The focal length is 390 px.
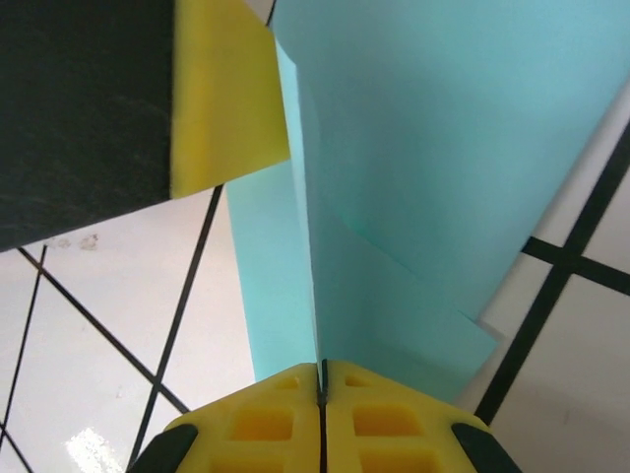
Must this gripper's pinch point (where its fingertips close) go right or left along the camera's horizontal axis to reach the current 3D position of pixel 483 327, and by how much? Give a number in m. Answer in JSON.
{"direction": "right", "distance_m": 0.037}

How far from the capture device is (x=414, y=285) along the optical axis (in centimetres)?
9.5

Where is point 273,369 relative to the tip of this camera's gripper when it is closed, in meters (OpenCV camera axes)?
(-0.015, 0.005, 0.027)

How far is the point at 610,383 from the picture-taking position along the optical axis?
0.077 m

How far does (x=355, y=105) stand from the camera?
10.3 cm

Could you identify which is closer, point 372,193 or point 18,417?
point 372,193

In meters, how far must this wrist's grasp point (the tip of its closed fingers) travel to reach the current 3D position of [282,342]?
0.028

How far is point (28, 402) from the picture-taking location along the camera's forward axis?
20.1 cm

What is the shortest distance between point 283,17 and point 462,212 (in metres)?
0.079

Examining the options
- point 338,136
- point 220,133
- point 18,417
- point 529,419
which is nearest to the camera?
point 220,133

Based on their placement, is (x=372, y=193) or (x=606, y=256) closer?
(x=606, y=256)

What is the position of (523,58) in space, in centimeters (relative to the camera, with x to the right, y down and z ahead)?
(4.6, -4.0, 8.5)

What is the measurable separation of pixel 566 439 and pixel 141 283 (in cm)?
14.3

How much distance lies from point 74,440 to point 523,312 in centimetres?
19.8

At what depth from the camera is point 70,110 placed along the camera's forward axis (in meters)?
0.052

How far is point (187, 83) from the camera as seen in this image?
58mm

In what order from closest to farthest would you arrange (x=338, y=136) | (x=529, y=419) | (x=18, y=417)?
(x=529, y=419)
(x=338, y=136)
(x=18, y=417)

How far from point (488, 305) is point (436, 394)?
0.97 inches

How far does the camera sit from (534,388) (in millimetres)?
84

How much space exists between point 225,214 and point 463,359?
0.084 meters

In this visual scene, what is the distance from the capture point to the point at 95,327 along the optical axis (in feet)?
0.556

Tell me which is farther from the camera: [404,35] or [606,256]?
[404,35]

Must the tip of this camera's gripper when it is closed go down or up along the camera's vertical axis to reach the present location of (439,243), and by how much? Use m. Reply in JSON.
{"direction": "up", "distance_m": 0.034}

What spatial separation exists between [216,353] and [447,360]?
77mm

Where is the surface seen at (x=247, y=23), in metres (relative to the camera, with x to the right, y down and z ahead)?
(-0.011, -0.036, 0.065)

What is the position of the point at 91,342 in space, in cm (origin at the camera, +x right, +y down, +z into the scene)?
(-9.9, 4.5, 17.1)

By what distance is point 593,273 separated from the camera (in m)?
0.079
